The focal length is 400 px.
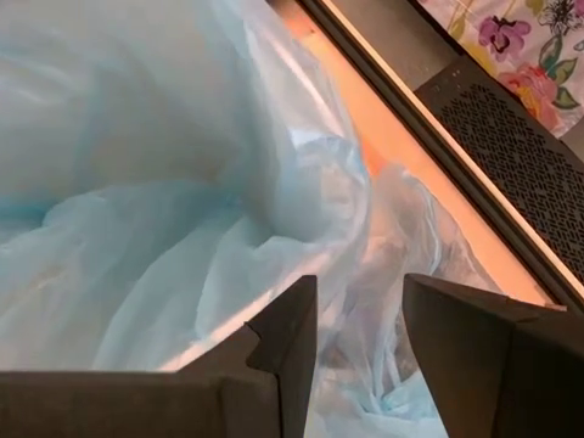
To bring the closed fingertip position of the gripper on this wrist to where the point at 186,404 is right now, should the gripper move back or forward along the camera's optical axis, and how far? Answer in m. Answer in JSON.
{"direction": "back", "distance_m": 0.072}

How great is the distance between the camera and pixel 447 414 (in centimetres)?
7.7

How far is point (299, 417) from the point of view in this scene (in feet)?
0.251

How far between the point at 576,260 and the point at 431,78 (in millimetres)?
469

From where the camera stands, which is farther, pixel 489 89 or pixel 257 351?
pixel 489 89

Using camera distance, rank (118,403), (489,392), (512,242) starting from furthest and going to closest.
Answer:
(512,242), (489,392), (118,403)

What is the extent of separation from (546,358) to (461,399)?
0.026 m

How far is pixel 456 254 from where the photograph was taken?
0.378m

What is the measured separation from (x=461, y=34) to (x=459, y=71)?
0.630m

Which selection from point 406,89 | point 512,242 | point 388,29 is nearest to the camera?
point 512,242

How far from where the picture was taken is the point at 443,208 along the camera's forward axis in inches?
15.77

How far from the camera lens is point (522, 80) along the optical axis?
1.213 meters

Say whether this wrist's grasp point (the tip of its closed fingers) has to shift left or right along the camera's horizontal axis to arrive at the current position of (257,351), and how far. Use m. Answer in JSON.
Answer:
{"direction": "left", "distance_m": 0.025}

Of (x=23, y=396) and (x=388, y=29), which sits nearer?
(x=23, y=396)

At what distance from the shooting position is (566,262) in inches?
27.61

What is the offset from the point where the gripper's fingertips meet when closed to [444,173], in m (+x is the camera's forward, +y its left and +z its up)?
(0.376, -0.175, 0.077)

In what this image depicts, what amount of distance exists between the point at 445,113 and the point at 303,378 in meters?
0.830

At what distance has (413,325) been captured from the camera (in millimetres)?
95

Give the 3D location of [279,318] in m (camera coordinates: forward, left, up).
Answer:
(0.077, 0.002, -0.019)

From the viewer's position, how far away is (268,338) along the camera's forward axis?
68mm

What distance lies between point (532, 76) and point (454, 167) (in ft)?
3.187

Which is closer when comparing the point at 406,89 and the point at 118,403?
the point at 118,403

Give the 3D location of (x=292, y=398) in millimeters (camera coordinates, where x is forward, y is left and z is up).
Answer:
(69, 0, -32)

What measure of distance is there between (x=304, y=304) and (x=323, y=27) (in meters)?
0.550

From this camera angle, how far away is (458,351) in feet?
0.233

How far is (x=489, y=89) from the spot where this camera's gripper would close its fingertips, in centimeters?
87.9

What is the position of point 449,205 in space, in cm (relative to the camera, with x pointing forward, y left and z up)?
(47.0, -19.4, 1.7)
